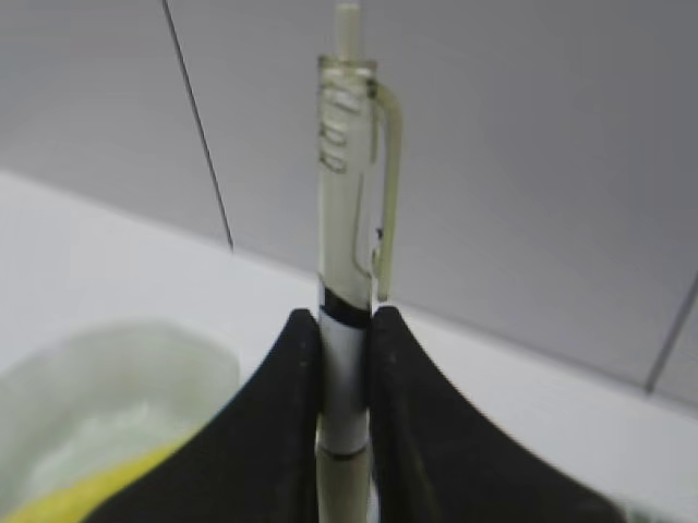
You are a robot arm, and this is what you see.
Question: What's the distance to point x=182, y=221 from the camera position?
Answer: The z-distance from the camera to point x=182, y=221 is 0.567 m.

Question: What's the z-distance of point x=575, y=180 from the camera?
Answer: The distance from the camera to point x=575, y=180 comes out to 0.369 m.

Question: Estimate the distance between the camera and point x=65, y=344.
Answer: Along the camera's viewing axis, point x=65, y=344 is 0.404 m out.

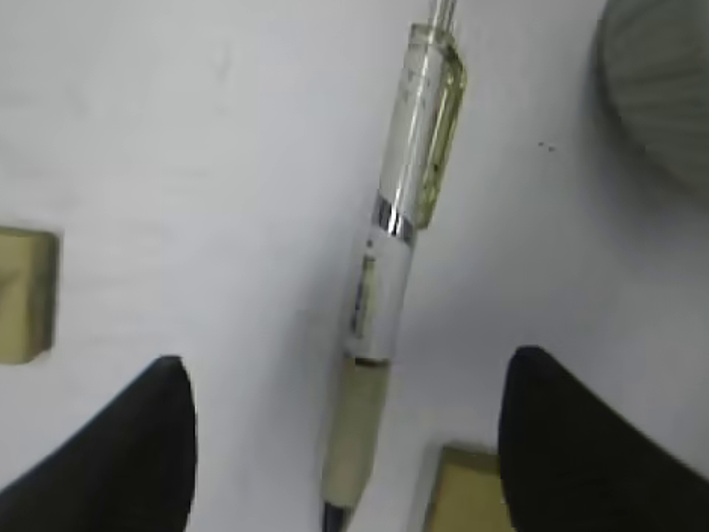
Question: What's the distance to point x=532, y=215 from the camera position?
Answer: The z-distance from the camera to point x=532, y=215 is 0.187 m.

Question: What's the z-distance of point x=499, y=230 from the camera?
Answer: The distance from the camera to point x=499, y=230 comes out to 0.187 m.

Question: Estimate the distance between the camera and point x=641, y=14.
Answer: Along the camera's viewing axis, point x=641, y=14 is 0.128 m out.

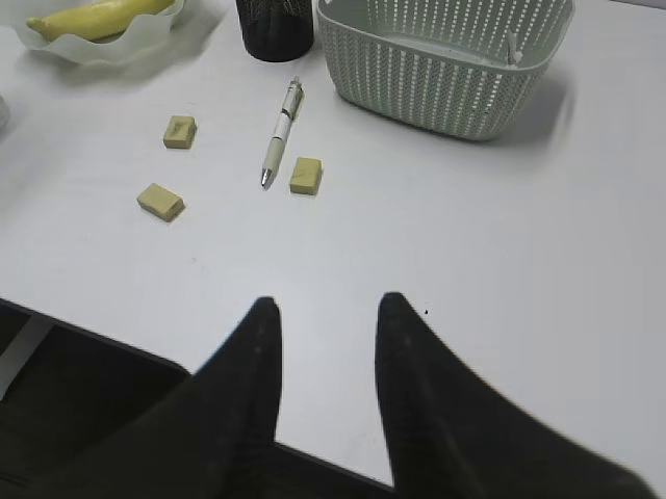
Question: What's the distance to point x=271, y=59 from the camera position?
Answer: The z-distance from the camera to point x=271, y=59 is 0.532 m.

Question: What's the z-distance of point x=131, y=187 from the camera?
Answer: The distance from the camera to point x=131, y=187 comes out to 0.434 m.

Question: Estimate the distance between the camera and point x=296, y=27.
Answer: Along the camera's viewing axis, point x=296, y=27 is 0.514 m out.

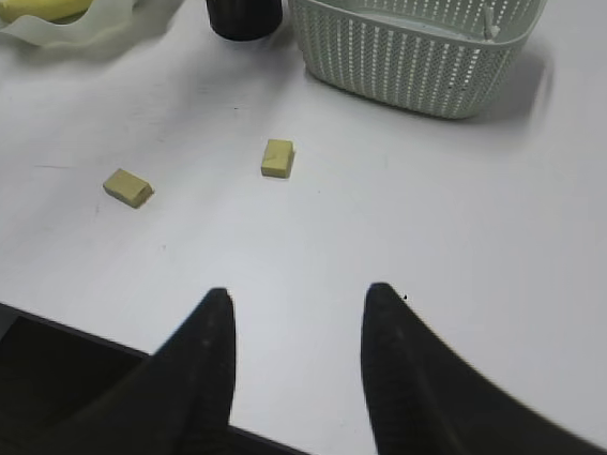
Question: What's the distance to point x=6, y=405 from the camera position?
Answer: The z-distance from the camera to point x=6, y=405 is 1.014 m.

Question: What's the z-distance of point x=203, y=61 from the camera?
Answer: The distance from the camera to point x=203, y=61 comes out to 0.509 m.

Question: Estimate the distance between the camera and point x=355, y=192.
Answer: Along the camera's viewing axis, point x=355, y=192 is 0.410 m out.

